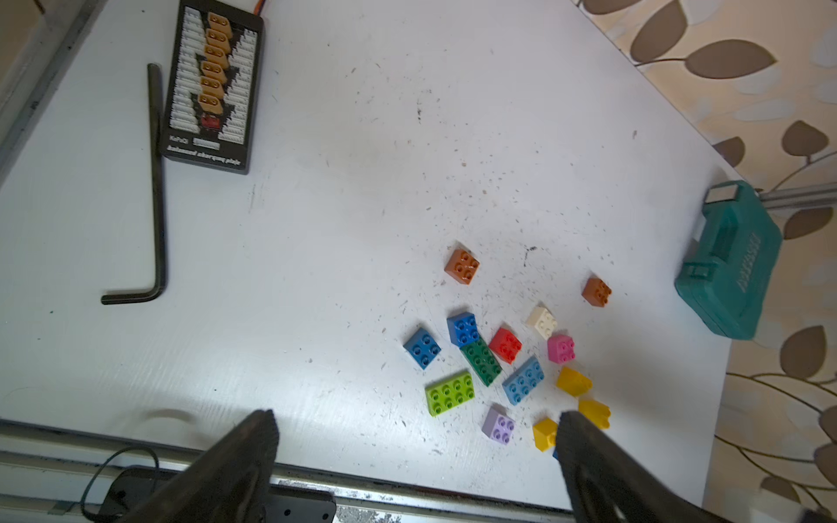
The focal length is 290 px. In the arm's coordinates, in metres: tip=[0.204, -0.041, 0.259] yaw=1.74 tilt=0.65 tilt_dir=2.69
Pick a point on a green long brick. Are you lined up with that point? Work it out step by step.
Green long brick: at (451, 391)
Going straight down, the gripper lands at: (325, 320)
Gap right in the image ≈ 0.152 m
Gap up in the image ≈ -0.091 m
Image right, in the arm's axes = (cos(yaw), sin(yaw)) = (cos(1.74), sin(1.74)) = (-0.168, 0.986)
Image up, in the arm's axes = (-sin(yaw), cos(yaw)) = (-0.986, -0.168)
Move = gap right × image right + gap up × image up = 0.152 × (-0.168, 0.986) + (-0.091) × (-0.986, -0.168) = (0.064, 0.165) m
Goal = tip + move = (0.204, -0.041) + (0.064, 0.165) = (0.268, 0.124) m
Length of the move = √(0.064² + 0.165²) = 0.177 m
Lined up (within 0.02 m)? 0.177 ≥ 0.02, so no
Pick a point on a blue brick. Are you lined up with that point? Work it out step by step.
Blue brick: at (527, 376)
Going straight down, the gripper lands at: (325, 320)
Gap right in the image ≈ 0.272 m
Gap up in the image ≈ -0.088 m
Image right, in the arm's axes = (cos(yaw), sin(yaw)) = (cos(1.74), sin(1.74)) = (-0.168, 0.986)
Image up, in the arm's axes = (-sin(yaw), cos(yaw)) = (-0.986, -0.168)
Move = gap right × image right + gap up × image up = 0.272 × (-0.168, 0.986) + (-0.088) × (-0.986, -0.168) = (0.041, 0.283) m
Goal = tip + move = (0.204, -0.041) + (0.041, 0.283) = (0.245, 0.242) m
Length of the move = √(0.041² + 0.283²) = 0.286 m
Lined up (within 0.02 m)? 0.286 ≥ 0.02, so no
